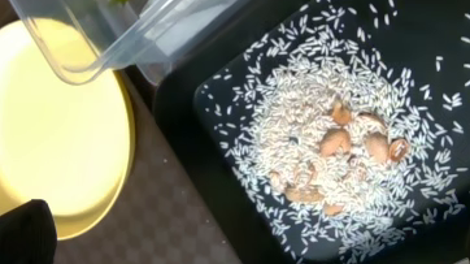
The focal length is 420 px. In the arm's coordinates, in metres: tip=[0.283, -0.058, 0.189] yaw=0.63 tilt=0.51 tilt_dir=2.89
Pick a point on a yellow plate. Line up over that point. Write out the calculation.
Yellow plate: pixel (44, 128)
Where the gripper would land: (356, 127)
Error right in the image ~ -0.268 m
Error up in the image ~ -0.015 m
Image right, in the arm's axes = (cos(yaw), sin(yaw)) = (cos(0.63), sin(0.63)) = (0.808, 0.589)
Image up, in the arm's axes = (-sin(yaw), cos(yaw)) = (-0.589, 0.808)
Move = error right * image right + error up * image up = -0.268 * (0.808, 0.589) + (-0.015) * (-0.589, 0.808) = (-0.208, -0.170) m
Target = tip + move = (0.283, -0.058) + (-0.208, -0.170) = (0.075, -0.228) m
Length of the move = sqrt((-0.208)**2 + (-0.170)**2) = 0.269 m
Already lined up (within 0.02 m)? 0.269 >= 0.02, so no
